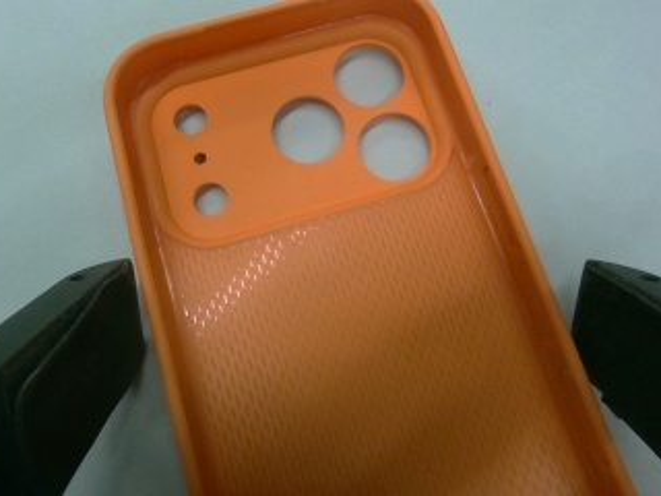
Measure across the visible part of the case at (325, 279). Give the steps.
Actual size: about 7.4 cm
Edge pixels: (150, 321), (524, 233)
Apparent size = sqrt((524 - 150)^2 + (321 - 233)^2) = 384 px
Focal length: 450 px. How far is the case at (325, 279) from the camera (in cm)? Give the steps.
Distance = focal length * actual size / apparent size = 450 * 7.4 / 384 = 8.7 cm
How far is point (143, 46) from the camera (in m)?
0.095
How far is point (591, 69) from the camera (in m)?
0.109
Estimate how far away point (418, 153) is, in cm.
10.3
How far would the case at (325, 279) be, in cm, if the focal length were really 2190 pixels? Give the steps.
Distance = focal length * actual size / apparent size = 2190 * 7.4 / 384 = 42.2 cm
